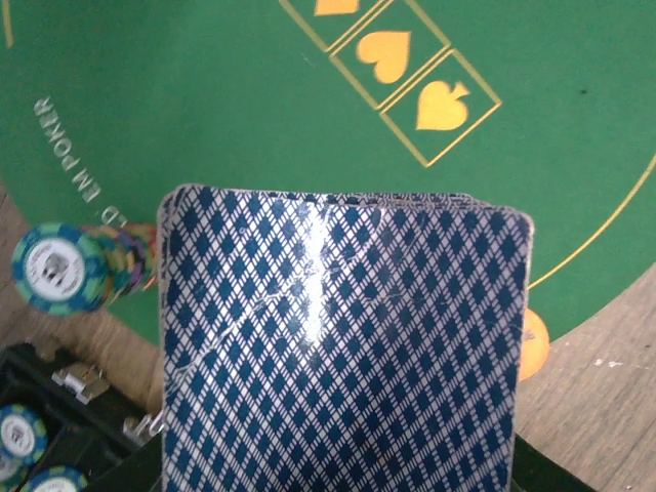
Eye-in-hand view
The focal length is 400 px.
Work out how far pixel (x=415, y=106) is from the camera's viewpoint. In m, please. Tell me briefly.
0.236m from the camera.

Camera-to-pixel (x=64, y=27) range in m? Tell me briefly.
Roughly 0.249m.

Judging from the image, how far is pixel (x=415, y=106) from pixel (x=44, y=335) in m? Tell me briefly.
About 0.283m apart.

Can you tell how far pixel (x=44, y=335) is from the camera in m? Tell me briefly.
About 0.267m.

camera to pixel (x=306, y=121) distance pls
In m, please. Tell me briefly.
About 0.241m.

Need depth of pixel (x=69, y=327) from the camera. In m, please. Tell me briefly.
Approximately 0.267m.

